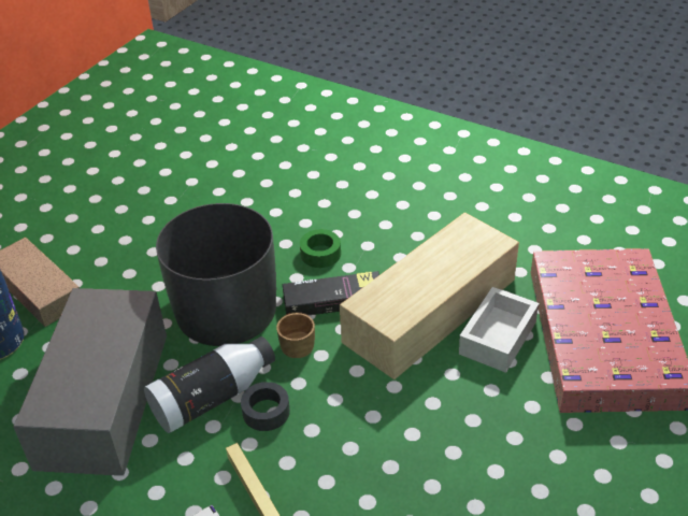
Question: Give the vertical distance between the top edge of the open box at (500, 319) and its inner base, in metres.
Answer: 0.023 m

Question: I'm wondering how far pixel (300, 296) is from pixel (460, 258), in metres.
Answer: 0.185 m

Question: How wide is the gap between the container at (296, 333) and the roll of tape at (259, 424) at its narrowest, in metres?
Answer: 0.051 m

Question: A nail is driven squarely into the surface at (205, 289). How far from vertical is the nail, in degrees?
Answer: 90°

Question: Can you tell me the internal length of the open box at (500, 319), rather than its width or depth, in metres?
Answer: 0.071 m

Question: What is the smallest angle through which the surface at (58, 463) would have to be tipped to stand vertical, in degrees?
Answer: 0°

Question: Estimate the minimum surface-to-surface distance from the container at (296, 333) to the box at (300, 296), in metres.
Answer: 0.023 m

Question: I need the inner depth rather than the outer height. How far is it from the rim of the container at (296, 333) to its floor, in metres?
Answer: 0.026 m

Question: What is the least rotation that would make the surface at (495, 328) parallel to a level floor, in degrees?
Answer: 0°

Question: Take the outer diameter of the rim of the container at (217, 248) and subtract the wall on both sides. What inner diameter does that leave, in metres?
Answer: 0.122 m

